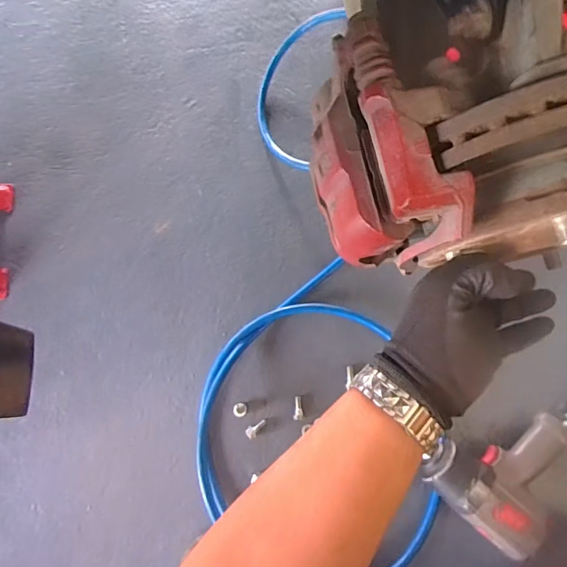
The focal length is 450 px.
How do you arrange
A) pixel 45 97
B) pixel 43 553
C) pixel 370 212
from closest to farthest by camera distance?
pixel 370 212
pixel 43 553
pixel 45 97

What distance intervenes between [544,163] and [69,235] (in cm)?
65.5

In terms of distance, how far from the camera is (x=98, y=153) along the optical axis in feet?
2.36

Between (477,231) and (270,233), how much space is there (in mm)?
451

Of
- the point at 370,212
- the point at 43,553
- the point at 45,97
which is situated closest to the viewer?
the point at 370,212

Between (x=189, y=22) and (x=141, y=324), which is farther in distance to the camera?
(x=189, y=22)

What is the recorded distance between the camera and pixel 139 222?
0.71m

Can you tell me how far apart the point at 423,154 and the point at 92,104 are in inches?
26.33

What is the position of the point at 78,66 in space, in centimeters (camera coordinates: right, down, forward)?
(-34.8, -36.7, 75.2)

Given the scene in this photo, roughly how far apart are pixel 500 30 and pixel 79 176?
0.63m

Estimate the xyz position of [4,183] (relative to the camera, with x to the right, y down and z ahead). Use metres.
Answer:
(-0.444, -0.159, 0.705)

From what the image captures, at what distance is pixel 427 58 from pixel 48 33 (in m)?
0.67

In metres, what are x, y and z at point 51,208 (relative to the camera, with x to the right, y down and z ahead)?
(-0.369, -0.120, 0.708)

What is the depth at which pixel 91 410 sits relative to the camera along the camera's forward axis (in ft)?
2.14

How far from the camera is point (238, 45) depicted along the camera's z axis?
772 millimetres

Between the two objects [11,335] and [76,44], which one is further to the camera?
[76,44]

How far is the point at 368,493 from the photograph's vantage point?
0.923 feet

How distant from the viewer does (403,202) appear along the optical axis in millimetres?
248

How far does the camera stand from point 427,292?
0.30 meters

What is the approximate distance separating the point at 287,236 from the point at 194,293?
169 mm

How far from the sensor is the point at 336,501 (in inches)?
10.79

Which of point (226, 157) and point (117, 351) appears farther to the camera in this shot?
point (226, 157)

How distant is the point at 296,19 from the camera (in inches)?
30.99
